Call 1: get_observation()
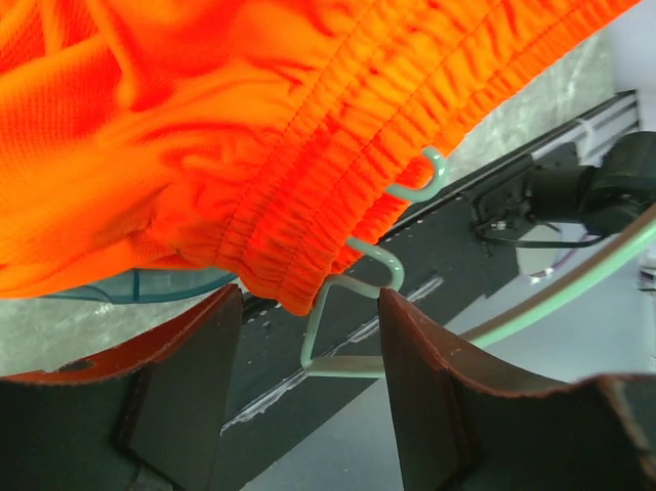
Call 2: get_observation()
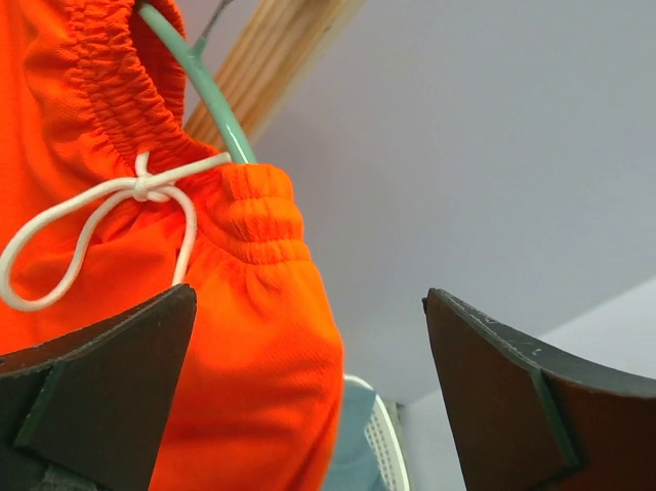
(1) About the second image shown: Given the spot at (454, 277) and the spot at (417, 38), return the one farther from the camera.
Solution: spot at (454, 277)
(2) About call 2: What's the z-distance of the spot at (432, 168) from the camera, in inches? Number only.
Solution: 18.8
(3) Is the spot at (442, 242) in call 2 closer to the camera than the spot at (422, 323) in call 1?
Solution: Nope
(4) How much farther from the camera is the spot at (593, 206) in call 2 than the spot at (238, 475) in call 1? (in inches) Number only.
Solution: 8.7
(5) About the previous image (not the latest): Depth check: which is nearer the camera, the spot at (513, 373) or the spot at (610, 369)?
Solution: spot at (513, 373)
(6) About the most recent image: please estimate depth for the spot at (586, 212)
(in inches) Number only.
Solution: 21.0
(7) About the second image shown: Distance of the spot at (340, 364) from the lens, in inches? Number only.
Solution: 6.9
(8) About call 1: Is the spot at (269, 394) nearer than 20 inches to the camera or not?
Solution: Yep
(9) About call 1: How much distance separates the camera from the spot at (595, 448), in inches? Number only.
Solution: 1.4
